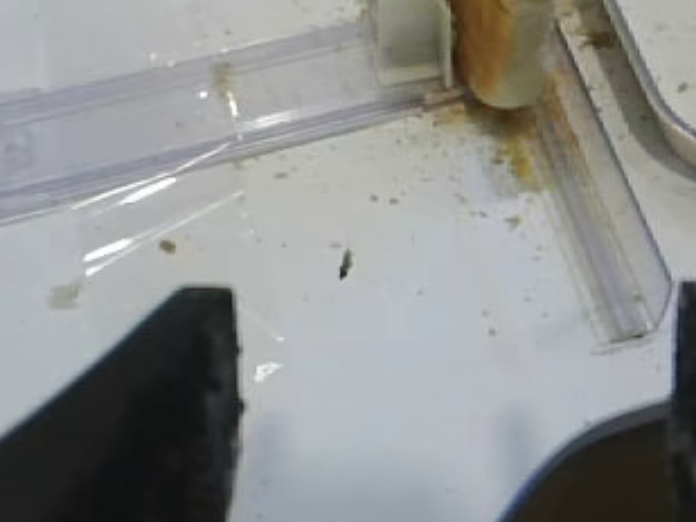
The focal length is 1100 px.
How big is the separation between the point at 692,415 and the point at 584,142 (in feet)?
0.68

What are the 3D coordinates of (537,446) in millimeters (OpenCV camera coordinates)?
(46, 45, 276)

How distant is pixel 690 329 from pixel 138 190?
22.6 cm

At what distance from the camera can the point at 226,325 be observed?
11.5cm

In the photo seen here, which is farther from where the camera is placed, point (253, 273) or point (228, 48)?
point (228, 48)

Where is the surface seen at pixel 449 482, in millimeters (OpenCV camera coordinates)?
(25, 53, 274)

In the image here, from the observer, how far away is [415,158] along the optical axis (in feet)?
1.02

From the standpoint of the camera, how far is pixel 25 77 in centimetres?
33.2

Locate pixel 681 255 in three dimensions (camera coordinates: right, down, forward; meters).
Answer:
(0.090, -0.001, 0.294)

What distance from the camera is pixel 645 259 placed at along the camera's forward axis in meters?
0.29

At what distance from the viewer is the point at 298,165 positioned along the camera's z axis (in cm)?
31.3

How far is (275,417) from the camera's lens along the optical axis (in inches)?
11.18

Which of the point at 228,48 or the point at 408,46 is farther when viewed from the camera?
the point at 228,48

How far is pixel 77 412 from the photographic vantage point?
9.3 cm

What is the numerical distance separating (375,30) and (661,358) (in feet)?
0.39

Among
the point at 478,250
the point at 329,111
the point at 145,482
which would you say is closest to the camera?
the point at 145,482

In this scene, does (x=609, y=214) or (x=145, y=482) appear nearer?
(x=145, y=482)

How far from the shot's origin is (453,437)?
27.8 centimetres

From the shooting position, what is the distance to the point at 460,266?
29.7cm

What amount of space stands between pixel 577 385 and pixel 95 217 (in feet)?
0.45

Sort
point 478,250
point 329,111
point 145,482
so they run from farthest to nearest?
point 329,111
point 478,250
point 145,482

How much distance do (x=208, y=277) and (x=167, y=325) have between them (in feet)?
0.64
